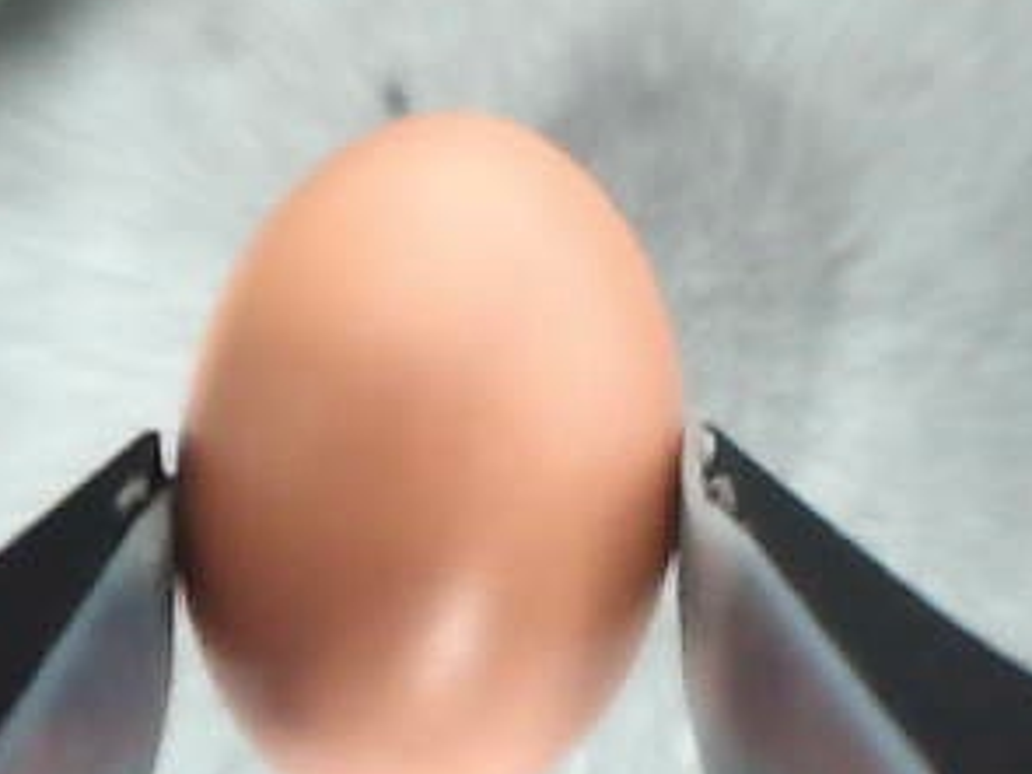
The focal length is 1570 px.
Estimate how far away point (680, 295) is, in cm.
19.3
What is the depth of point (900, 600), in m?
0.10
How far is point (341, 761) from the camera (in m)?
0.11
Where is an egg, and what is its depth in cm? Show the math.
Location: (428, 453)
Opposite edges: (180, 471), (676, 471)
Size in the image = 676 - 180 = 496 px
Physical size: about 3.8 cm
Depth = focal length * physical size / size in the image = 1570 * 3.8 / 496 = 12.0 cm
